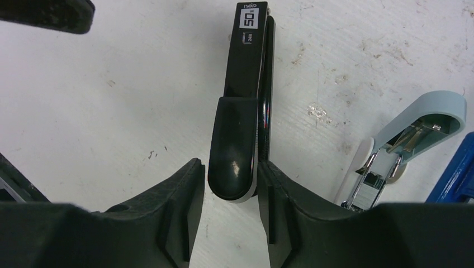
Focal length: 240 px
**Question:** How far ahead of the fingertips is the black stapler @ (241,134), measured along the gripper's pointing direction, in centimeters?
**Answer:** 1

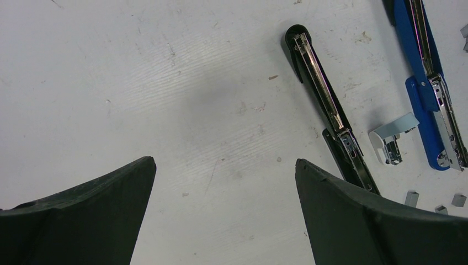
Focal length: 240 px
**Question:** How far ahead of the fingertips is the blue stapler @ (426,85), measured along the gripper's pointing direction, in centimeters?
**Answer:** 16

